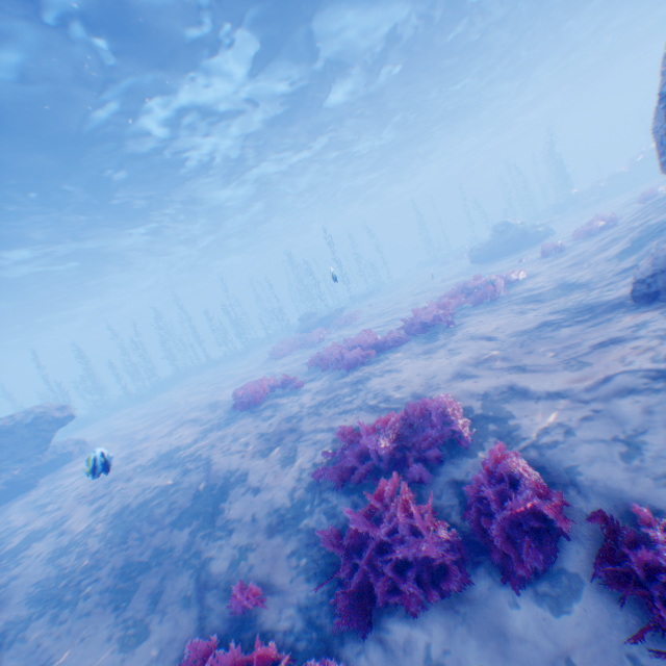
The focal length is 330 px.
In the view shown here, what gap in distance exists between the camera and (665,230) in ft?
25.9

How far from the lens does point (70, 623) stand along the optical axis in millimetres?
5086

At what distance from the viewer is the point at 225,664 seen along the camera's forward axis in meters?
3.54

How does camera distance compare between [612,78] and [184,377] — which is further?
[612,78]

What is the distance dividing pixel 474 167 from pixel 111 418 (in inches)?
2797

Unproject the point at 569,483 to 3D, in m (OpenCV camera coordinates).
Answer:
(2.63, 1.67, 3.69)

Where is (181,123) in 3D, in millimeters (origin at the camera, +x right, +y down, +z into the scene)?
(-7353, -10183, 16172)

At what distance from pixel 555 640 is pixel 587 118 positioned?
90.4 meters

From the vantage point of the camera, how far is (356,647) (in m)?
3.55

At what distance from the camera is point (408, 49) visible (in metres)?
18.1

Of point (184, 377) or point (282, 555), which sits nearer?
point (282, 555)

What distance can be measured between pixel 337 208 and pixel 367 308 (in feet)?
97.3

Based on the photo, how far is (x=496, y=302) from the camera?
11125 millimetres

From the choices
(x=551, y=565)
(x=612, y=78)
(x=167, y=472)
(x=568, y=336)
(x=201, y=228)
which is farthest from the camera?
(x=612, y=78)

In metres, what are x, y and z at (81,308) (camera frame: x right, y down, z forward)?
(-32.66, -3.18, 43.28)

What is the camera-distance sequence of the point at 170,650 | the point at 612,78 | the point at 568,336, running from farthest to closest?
the point at 612,78 → the point at 568,336 → the point at 170,650

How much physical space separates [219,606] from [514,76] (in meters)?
38.8

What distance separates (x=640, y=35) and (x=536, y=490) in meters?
49.3

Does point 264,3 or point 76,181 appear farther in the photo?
point 76,181

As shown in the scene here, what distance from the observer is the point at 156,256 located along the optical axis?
115ft

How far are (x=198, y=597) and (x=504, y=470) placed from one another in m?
4.54

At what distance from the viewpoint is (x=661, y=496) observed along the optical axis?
310 centimetres

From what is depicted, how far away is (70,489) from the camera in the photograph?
10.8 m
